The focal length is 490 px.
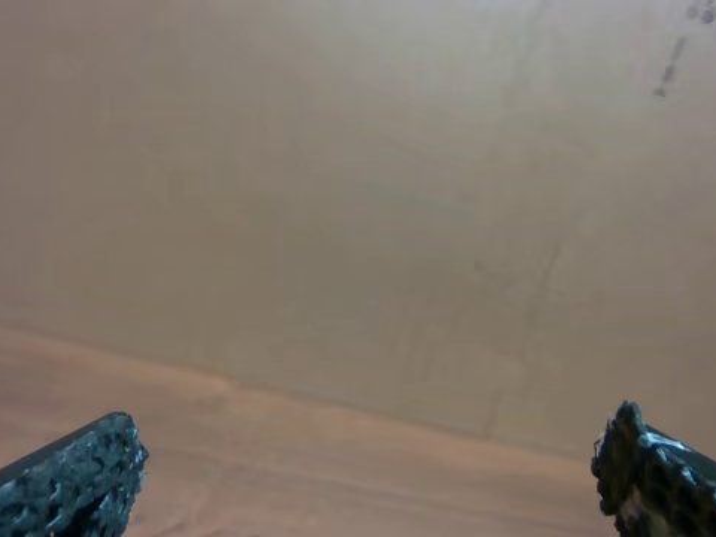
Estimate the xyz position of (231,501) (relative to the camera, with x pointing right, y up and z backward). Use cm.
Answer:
(-11.3, -21.0, -43.8)

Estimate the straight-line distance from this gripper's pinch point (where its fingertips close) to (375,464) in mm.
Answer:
496

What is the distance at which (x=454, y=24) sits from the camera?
57.0cm

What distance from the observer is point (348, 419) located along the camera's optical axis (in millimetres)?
631

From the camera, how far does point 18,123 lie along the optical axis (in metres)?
0.574

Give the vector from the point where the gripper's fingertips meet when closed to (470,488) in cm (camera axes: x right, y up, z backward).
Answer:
(12.9, -22.3, -46.3)

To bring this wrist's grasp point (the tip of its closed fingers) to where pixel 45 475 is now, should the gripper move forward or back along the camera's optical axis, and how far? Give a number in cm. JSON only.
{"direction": "back", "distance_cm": 2.3}

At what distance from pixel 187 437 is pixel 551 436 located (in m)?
0.504

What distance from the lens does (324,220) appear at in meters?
0.613

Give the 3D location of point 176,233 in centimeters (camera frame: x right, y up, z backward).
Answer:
(-22.3, 4.3, -60.8)

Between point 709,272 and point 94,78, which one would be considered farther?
point 709,272

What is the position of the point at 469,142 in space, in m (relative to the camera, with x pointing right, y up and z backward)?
(0.140, 0.158, -0.602)

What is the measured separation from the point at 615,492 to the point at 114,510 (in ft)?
0.309

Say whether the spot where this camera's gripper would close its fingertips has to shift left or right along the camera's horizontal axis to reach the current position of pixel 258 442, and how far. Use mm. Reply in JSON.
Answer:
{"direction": "left", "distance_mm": 111}

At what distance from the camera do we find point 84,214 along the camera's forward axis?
1.964 feet

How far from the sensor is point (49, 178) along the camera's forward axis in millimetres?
588

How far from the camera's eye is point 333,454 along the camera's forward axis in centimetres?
55.0

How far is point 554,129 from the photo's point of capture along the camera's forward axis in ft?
1.981

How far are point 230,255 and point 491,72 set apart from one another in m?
0.394

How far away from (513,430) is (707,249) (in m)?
0.371

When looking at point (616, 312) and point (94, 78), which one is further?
point (616, 312)

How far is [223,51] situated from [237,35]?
0.083 feet

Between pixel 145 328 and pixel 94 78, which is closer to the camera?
pixel 94 78

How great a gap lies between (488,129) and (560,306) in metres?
0.262

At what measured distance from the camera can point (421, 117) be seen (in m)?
0.592

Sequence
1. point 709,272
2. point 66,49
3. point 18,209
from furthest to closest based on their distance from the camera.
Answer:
point 709,272 → point 18,209 → point 66,49

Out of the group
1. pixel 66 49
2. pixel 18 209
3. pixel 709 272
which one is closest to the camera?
pixel 66 49
